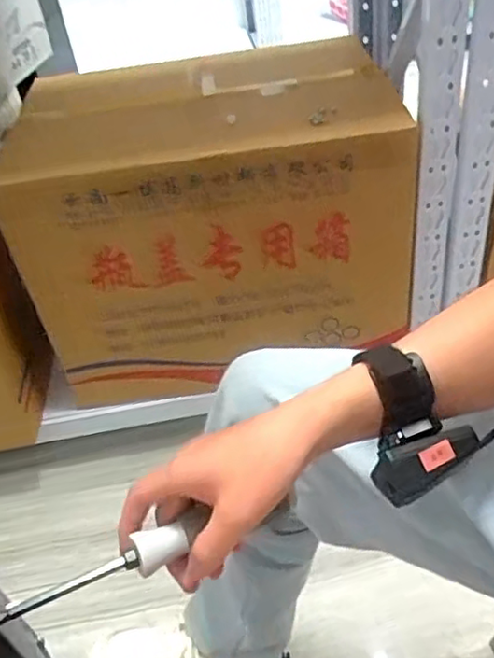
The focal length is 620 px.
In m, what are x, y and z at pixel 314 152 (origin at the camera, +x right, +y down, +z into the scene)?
(0.090, -0.237, 0.820)

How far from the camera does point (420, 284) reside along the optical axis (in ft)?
3.313

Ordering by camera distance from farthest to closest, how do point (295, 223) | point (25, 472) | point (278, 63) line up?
1. point (25, 472)
2. point (278, 63)
3. point (295, 223)

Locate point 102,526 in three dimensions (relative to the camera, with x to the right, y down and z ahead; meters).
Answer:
(-0.262, 0.356, 1.166)

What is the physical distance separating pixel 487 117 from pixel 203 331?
551 mm

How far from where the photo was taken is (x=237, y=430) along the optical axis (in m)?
0.395

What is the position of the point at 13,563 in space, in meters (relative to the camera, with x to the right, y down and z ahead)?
(-0.401, 0.400, 1.114)

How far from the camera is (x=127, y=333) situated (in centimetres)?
105.9

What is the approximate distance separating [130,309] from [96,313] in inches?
2.11

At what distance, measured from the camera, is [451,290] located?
101.5cm

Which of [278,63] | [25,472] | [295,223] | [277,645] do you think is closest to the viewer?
[277,645]

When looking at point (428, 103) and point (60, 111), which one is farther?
point (60, 111)

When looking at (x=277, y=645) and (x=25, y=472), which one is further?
(x=25, y=472)

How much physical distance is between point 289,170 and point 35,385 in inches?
23.24

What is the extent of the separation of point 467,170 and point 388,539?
54.7 cm

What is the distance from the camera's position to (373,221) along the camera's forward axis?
3.155 feet

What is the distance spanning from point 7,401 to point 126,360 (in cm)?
21.4

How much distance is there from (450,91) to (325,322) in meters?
0.432

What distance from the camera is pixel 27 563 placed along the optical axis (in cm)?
111.4

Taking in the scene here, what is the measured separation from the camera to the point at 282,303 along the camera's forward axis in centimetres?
103.2

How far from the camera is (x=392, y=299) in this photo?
3.537 ft

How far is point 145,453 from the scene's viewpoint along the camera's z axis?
1.253 m
